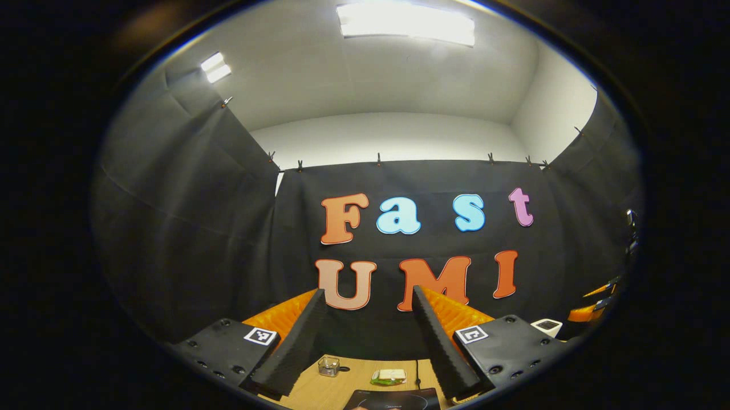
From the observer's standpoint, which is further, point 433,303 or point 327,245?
point 327,245

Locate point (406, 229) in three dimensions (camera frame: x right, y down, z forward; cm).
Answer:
(20.3, 12.8, 85.2)

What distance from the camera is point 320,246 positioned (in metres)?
0.908

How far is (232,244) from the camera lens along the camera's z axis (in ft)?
2.173

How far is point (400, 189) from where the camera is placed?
3.131 feet

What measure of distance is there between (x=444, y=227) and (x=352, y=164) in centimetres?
67.7

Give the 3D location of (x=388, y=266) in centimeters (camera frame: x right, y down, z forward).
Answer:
(11.1, 32.1, 79.5)

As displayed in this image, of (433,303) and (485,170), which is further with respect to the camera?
(485,170)

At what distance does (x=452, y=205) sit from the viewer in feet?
2.803

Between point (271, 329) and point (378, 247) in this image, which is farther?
point (378, 247)

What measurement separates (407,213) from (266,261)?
2.682 feet

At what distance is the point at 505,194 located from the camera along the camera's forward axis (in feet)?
2.689

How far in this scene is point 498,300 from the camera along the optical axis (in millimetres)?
582

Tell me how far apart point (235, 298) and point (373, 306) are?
0.642 m

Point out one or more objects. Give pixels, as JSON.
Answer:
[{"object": "black induction cooktop", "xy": [393, 400]}]

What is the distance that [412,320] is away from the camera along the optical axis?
25.88 inches

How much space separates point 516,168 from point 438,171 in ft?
2.022

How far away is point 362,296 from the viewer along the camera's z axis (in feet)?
2.491
